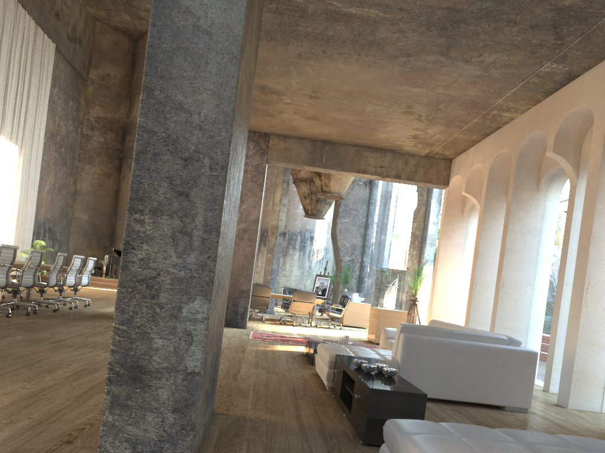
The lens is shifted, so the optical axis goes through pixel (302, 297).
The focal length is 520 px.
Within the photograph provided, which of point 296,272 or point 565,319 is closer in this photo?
point 565,319

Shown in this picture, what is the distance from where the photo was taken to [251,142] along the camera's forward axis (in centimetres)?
1009

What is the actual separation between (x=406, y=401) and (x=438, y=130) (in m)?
6.64

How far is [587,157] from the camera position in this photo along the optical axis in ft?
21.2

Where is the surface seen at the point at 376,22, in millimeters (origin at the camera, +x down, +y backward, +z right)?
(-2927, -5540, 791)

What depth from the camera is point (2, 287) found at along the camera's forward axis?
7.37m

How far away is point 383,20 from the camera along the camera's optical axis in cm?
549

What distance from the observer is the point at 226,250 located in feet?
9.83

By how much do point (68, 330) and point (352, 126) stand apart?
18.6 feet

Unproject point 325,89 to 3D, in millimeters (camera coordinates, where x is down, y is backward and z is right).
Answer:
(-3018, -7570, 332)

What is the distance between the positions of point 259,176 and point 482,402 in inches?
261

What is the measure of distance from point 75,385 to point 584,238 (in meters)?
5.27

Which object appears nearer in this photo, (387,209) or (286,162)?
(286,162)

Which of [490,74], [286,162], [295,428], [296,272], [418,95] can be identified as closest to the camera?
[295,428]

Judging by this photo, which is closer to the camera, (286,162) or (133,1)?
(286,162)

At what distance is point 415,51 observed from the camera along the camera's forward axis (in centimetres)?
607

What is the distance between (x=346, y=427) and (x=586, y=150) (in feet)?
16.9

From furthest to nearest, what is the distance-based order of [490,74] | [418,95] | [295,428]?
1. [418,95]
2. [490,74]
3. [295,428]

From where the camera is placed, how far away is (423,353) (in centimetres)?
495

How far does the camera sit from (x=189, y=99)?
8.05ft

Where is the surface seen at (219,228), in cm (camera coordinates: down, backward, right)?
(-33, -248, -40)

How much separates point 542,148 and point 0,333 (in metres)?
7.49

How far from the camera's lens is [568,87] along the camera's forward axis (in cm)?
639
